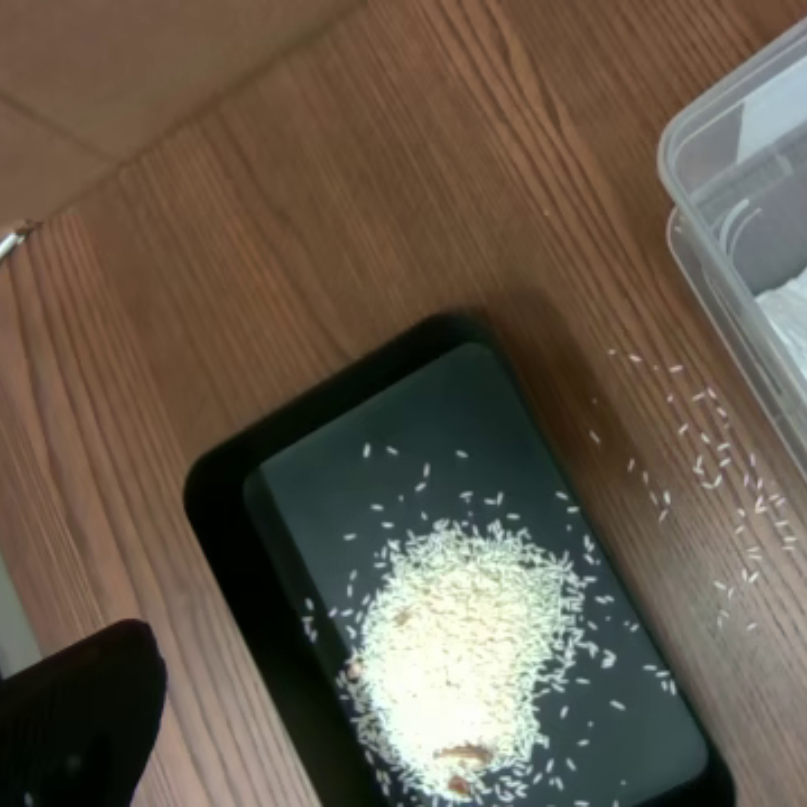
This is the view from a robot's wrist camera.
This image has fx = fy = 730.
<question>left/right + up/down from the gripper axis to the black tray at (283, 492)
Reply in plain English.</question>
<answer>Aligning the claw with the black tray at (283, 492) in the end effector's frame takes 12.9 cm left and 15.2 cm down.</answer>
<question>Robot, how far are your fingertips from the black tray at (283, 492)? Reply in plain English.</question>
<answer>Straight-line range from the fingertips to the black tray: 34.0 cm.</answer>
